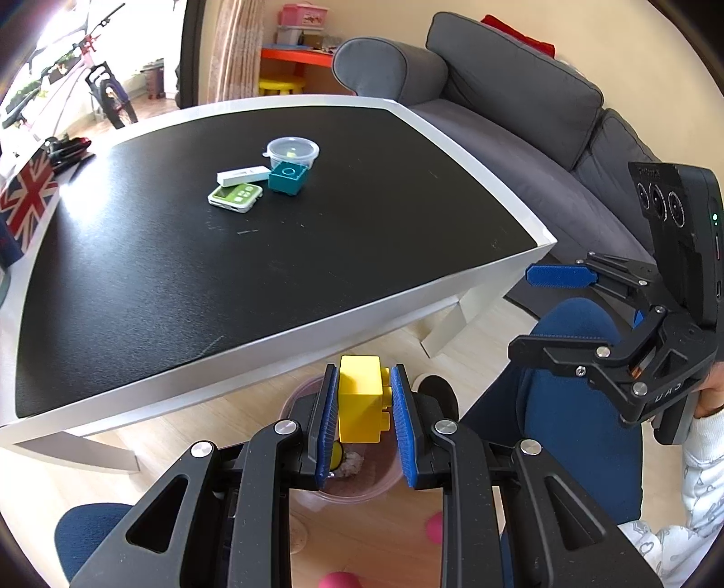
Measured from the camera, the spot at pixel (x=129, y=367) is 13.5 cm away.
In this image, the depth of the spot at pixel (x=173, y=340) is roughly 15.6 cm.
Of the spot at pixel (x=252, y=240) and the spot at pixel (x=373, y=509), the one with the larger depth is the spot at pixel (x=373, y=509).
